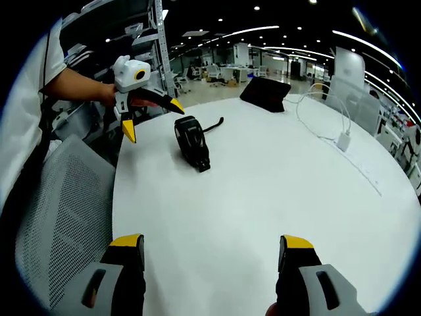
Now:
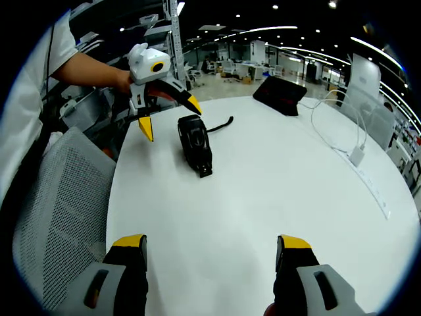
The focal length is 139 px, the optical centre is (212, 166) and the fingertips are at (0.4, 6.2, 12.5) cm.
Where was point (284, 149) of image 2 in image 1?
[274, 142]
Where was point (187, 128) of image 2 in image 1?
[184, 128]
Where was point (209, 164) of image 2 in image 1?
[207, 159]
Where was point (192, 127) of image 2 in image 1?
[189, 126]
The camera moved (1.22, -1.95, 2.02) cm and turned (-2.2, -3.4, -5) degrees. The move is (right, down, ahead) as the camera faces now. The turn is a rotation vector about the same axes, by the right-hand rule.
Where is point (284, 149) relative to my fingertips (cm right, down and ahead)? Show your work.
In image 1: (274, 142)
Lens distortion: small
Without the rotation = (274, 142) rotated by (2.2, 3.4, 5) degrees = (287, 142)
Disparity in y = 142 - 149 = -7 px, too small to triangulate
Depth: about 28.5 cm
Right of the camera: about 16.2 cm
Down from the camera: about -3.9 cm
Offset = (right, down, depth) - fingertips = (16.2, -3.9, 28.5) - (0.4, 6.2, 12.5) = (15.8, -10.1, 16.0) cm
Between the fingers? no
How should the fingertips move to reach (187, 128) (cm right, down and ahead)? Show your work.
In image 1: (184, 128)
Lens distortion: small
Without the rotation = (184, 128) rotated by (2.2, 3.4, 5) degrees = (196, 121)
Disparity in x = 196 - 187 = 9 px, too small to triangulate
Depth: about 22.9 cm
Right of the camera: about -4.4 cm
Down from the camera: about -6.5 cm
Offset = (right, down, depth) - fingertips = (-4.4, -6.5, 22.9) - (0.4, 6.2, 12.5) = (-4.8, -12.7, 10.4) cm
Between the fingers? no
